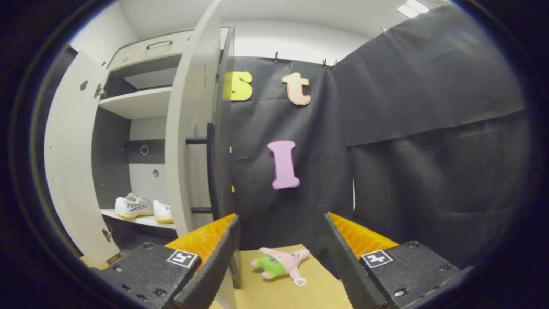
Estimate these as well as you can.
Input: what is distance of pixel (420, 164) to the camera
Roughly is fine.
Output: about 54 centimetres
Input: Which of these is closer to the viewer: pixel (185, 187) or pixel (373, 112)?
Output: pixel (185, 187)
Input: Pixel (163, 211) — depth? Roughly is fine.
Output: about 36 centimetres
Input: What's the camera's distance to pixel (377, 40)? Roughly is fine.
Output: about 61 centimetres
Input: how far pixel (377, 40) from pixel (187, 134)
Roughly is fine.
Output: about 110 centimetres
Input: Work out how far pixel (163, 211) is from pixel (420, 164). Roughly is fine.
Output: about 99 centimetres
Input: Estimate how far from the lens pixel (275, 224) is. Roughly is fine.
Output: about 91 centimetres
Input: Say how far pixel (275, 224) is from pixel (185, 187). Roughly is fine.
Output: about 85 centimetres
